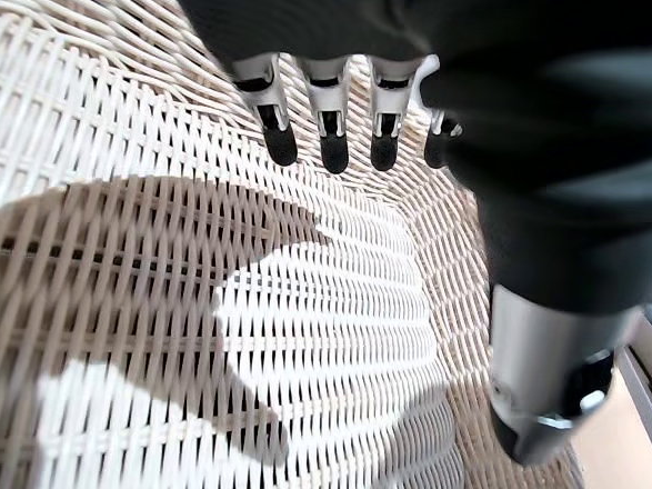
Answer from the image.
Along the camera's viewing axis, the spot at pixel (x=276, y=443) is 5.2 inches out.
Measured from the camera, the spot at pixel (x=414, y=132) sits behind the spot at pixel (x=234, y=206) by 2.8 inches.
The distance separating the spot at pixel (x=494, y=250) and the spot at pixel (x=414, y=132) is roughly 7.7 inches.
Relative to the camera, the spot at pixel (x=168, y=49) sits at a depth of 6.2 inches.
